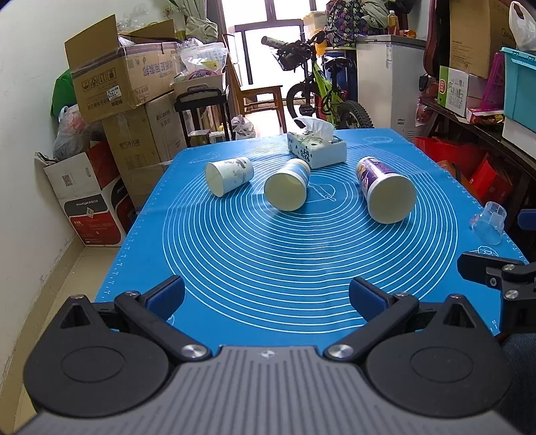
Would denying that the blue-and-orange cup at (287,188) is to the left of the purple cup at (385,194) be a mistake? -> yes
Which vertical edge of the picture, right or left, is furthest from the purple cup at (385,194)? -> left
